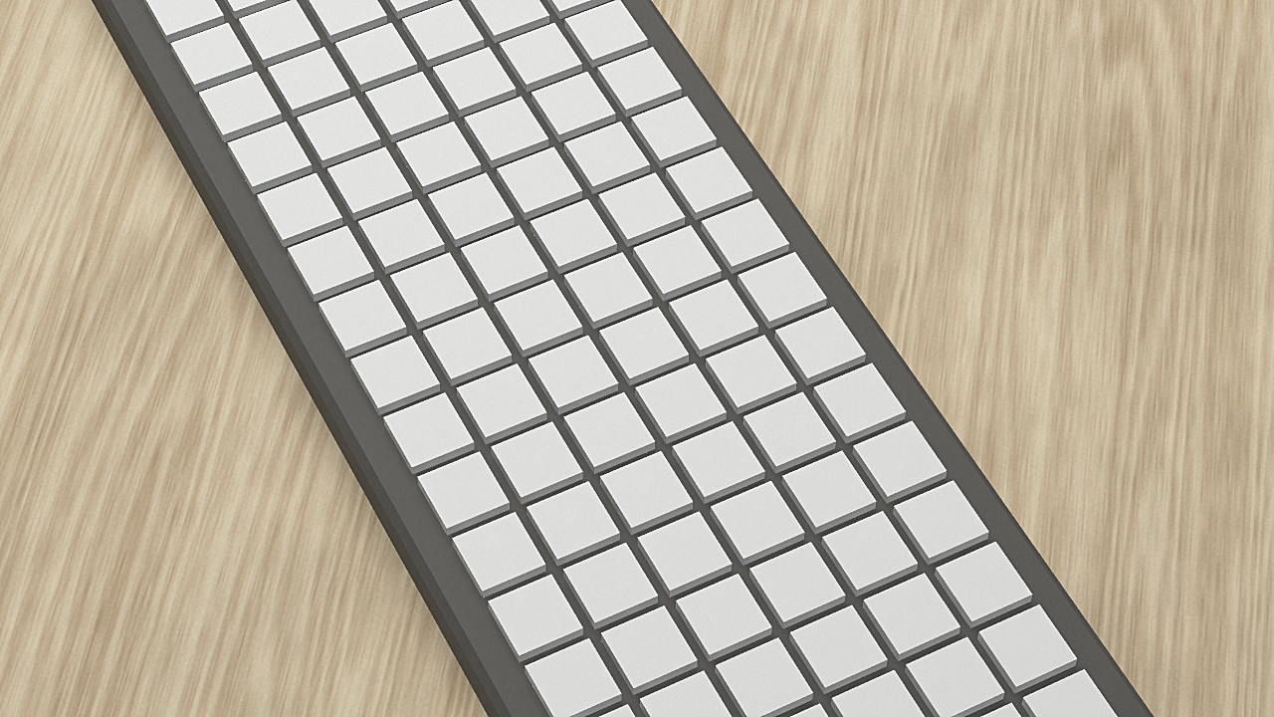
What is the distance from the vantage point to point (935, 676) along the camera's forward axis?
0.674m

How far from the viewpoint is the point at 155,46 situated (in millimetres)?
787

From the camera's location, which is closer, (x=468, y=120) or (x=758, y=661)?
(x=758, y=661)

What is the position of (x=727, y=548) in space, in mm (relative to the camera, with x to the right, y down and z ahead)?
(21, 44, 697)

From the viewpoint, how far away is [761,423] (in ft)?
2.343

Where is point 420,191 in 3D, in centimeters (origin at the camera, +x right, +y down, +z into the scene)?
(-5.4, -4.2, 75.9)

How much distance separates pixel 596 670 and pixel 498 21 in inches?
7.77

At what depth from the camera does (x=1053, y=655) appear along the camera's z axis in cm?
67.7

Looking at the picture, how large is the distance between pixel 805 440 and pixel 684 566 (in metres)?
0.045

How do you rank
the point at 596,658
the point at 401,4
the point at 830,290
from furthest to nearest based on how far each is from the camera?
1. the point at 401,4
2. the point at 830,290
3. the point at 596,658

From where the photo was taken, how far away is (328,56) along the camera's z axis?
0.781 meters

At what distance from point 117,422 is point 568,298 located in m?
0.113

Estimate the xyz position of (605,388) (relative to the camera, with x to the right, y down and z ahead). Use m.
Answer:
(-0.007, 0.007, 0.720)

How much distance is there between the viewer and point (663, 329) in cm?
73.0

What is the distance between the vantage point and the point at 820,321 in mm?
732

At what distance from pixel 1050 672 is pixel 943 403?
8.9cm

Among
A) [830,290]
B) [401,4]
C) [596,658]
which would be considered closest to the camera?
[596,658]

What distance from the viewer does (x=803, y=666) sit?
67.8 centimetres

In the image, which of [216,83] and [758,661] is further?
[216,83]

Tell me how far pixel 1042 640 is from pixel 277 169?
0.743 ft

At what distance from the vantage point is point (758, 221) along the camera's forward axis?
0.751m

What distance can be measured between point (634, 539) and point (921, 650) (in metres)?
0.071

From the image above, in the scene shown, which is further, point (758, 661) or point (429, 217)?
point (429, 217)
